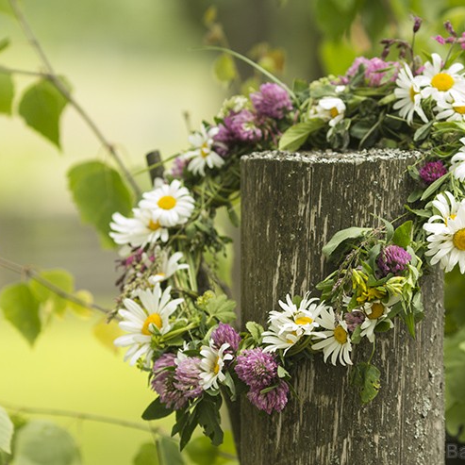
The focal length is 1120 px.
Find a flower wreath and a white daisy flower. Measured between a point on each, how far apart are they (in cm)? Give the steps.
Flower wreath: pixel (371, 261), depth ≈ 60.3 cm
White daisy flower: pixel (145, 322), depth ≈ 65.5 cm
Difference in the image plane ≈ 13.5 cm
Depth difference = 65.5 - 60.3 = 5.2 cm
Total distance = sqrt(difference in the image plane^2 + depth difference^2) = sqrt(13.5^2 + 5.2^2) = 14.5 cm
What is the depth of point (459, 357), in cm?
88.6
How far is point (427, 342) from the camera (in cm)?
65.0
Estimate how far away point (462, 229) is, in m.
0.60
